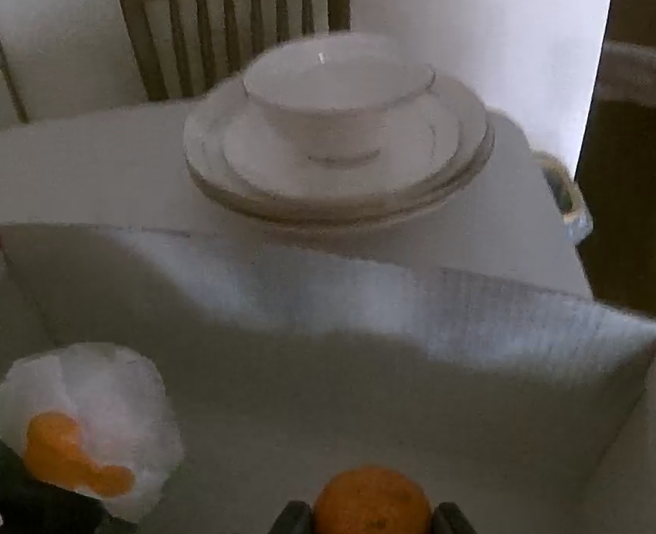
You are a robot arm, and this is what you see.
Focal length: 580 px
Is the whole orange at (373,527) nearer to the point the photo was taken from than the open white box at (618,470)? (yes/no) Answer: Yes
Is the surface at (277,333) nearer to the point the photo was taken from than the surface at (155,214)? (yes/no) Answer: Yes
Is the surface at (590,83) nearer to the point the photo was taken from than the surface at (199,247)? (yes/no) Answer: No
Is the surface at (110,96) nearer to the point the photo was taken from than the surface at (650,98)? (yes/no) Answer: Yes
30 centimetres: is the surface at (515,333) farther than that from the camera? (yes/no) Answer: No
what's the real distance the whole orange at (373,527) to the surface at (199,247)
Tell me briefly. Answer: Just about 11.9 centimetres.
